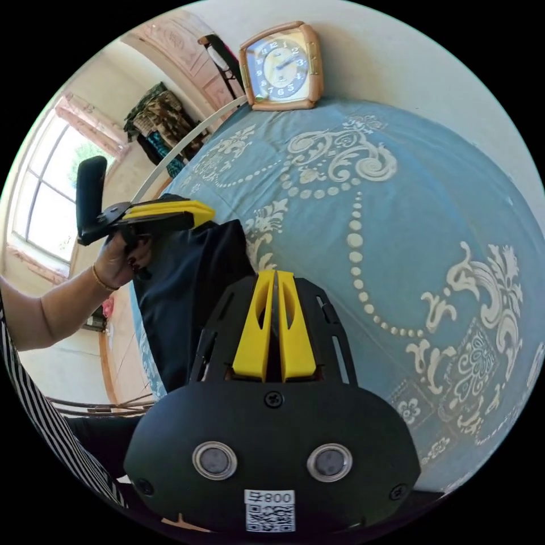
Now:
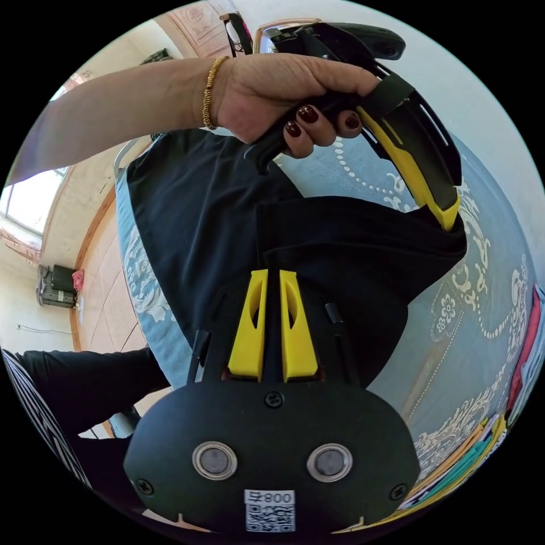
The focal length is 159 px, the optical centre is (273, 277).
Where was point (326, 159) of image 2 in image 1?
[335, 277]
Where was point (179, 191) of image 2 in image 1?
[173, 300]
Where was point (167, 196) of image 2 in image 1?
[163, 301]
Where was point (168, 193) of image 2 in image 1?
[164, 297]
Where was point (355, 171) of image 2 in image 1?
[375, 299]
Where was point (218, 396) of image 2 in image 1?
on the gripper
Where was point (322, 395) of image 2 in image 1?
on the gripper
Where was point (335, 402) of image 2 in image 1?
on the gripper
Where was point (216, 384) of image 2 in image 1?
on the gripper
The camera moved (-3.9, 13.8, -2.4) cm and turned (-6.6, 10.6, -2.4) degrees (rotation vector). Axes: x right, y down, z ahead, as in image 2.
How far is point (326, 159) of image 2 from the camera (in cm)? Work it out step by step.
In image 1: (335, 277)
Lens distortion: too large to triangulate
Depth by eye ≈ 16.7 cm
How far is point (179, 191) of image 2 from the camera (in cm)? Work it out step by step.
In image 1: (173, 300)
Lens distortion: too large to triangulate
Depth by eye ≈ 20.2 cm
